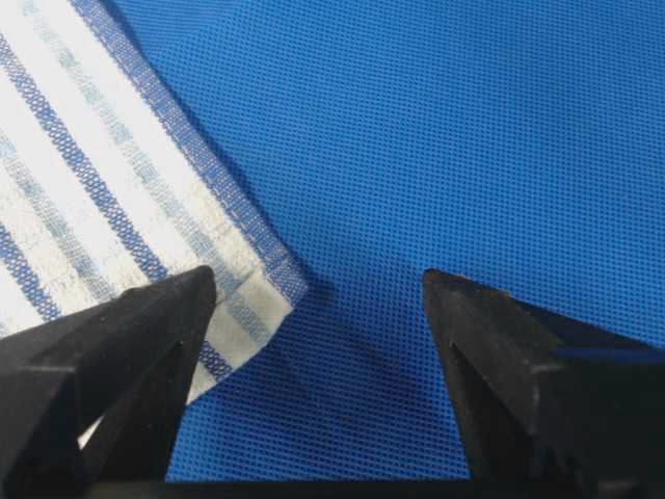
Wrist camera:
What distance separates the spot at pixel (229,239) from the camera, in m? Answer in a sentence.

The spot at pixel (229,239) has a depth from the camera of 0.175 m.

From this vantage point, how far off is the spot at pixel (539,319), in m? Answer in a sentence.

In camera coordinates, the spot at pixel (539,319) has a depth of 0.110 m.

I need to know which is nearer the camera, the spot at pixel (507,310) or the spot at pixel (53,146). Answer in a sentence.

Between the spot at pixel (53,146) and the spot at pixel (507,310), the nearer to the camera turns out to be the spot at pixel (507,310).

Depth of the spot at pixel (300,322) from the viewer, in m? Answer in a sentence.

The depth of the spot at pixel (300,322) is 0.171 m.

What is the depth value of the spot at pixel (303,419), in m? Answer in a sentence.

The picture puts the spot at pixel (303,419) at a depth of 0.165 m.

